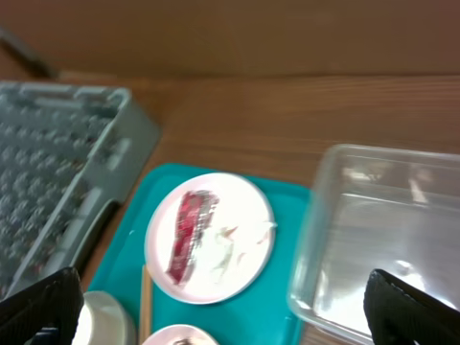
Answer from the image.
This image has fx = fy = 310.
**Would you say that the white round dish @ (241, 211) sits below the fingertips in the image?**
no

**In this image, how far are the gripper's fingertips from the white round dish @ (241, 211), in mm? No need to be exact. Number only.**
348

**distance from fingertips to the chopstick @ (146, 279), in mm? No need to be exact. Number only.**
383

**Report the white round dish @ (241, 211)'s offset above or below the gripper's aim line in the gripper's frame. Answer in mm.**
164 down

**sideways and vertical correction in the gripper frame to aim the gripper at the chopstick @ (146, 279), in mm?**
110 left / 253 down

